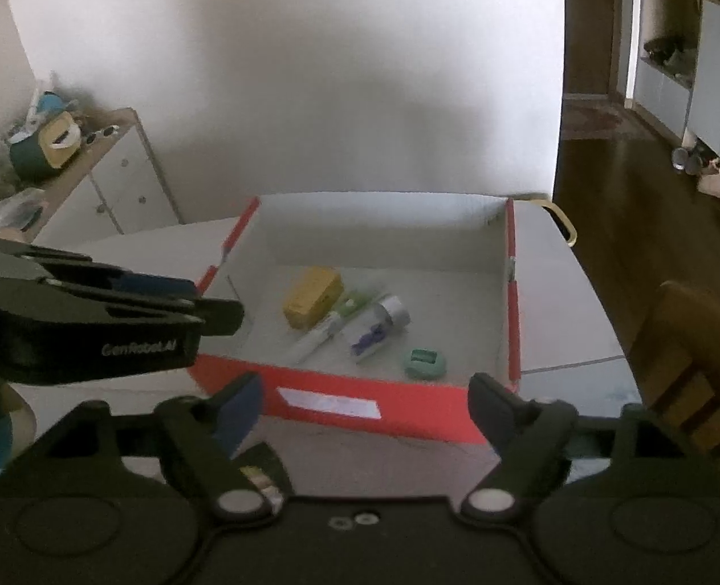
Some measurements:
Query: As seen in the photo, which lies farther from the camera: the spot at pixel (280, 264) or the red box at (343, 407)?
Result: The spot at pixel (280, 264)
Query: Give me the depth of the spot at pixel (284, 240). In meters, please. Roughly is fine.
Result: 0.48 metres
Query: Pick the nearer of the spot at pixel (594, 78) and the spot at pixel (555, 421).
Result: The spot at pixel (555, 421)
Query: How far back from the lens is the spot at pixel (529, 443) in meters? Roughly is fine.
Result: 0.08 metres
